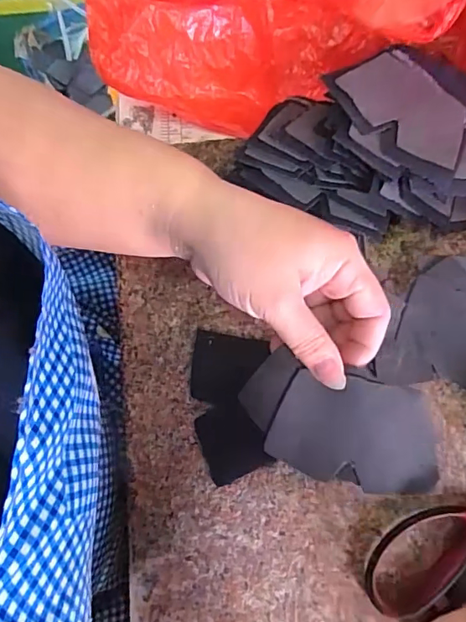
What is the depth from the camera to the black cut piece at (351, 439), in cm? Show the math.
Edge pixels: (266, 433), (438, 463)
Physical size parallel to the image plane ≈ 9.1 cm
Apparent size = √((438 - 266)² + (463 - 433)²) = 175 px
Focal length ≈ 480 px
Distance = focal length × physical size / apparent size = 480 × 9.1 / 175 = 25.0 cm
